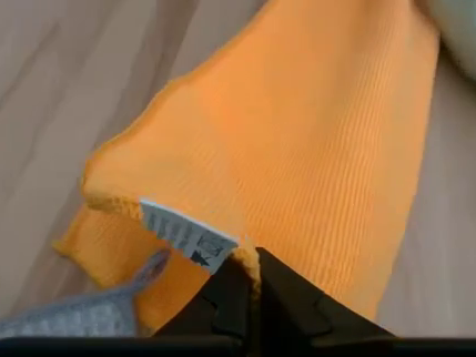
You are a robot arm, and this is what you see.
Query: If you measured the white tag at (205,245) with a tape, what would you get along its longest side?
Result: I'd put the white tag at (205,245) at 2.7 cm.
